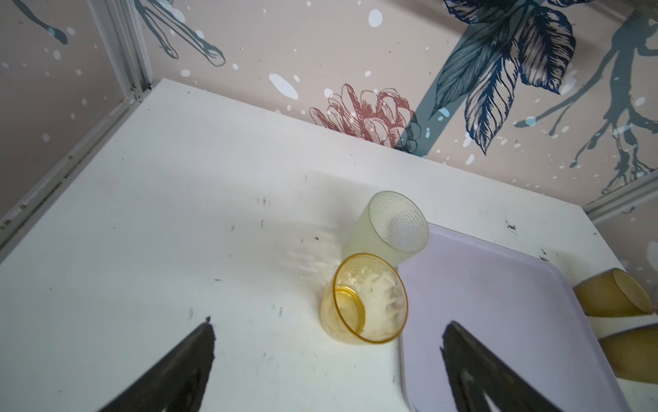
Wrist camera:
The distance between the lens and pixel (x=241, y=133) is 17 inches.
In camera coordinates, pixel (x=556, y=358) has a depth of 14 inches.
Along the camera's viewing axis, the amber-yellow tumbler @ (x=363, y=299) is 12 inches out.
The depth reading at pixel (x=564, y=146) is 22 inches.
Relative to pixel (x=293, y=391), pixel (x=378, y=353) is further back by 2 inches.
